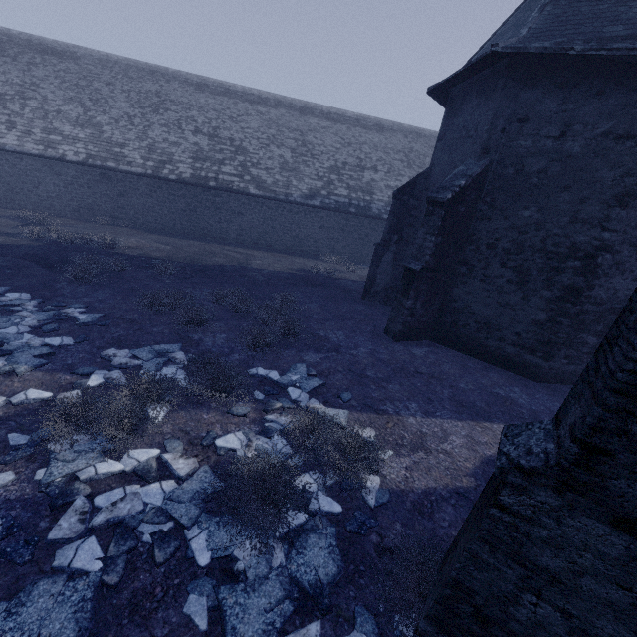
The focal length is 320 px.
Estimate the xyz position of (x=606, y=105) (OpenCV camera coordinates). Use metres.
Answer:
(6.09, -4.51, 6.73)

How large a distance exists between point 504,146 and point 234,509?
31.1 ft

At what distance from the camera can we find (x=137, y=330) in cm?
736

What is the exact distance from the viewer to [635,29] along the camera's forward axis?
6.32 metres

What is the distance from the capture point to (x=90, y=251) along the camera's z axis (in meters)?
12.3

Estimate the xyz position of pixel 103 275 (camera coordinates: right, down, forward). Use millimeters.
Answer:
(-6522, -1311, 9641)

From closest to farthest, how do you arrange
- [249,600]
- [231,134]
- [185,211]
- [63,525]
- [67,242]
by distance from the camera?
[249,600] < [63,525] < [67,242] < [185,211] < [231,134]

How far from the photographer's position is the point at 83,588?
285 centimetres

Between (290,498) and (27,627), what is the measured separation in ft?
7.78

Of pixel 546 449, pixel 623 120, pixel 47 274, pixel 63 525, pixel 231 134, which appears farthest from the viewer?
pixel 231 134

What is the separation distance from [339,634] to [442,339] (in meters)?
8.00

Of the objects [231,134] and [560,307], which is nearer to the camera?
[560,307]

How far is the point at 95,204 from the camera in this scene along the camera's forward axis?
1711 centimetres

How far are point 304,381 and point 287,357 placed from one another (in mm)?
1100

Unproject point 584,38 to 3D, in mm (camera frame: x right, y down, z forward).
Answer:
(5440, -5725, 6508)

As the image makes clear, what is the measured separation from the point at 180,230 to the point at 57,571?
57.9 ft

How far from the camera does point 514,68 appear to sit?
7434 millimetres

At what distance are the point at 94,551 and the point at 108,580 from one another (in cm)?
35

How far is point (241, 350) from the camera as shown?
737cm

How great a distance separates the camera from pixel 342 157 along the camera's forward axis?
2041 centimetres

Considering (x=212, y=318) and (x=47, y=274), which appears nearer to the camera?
(x=212, y=318)

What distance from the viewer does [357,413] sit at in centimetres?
599
